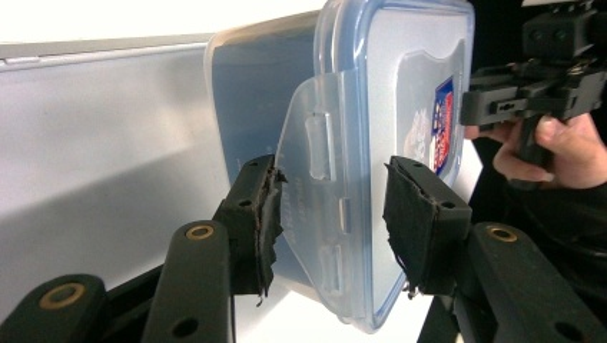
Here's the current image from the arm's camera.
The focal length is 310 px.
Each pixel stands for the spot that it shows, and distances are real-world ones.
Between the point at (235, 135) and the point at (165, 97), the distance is 49 mm.
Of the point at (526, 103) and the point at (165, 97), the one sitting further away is the point at (526, 103).
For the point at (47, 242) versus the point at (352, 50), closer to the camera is the point at (352, 50).
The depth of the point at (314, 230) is 103 mm.
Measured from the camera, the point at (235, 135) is 131 mm away.
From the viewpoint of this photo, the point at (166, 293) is 52 mm away.
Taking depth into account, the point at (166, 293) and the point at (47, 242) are 82 mm apart.
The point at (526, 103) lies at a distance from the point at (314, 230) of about 208 mm.
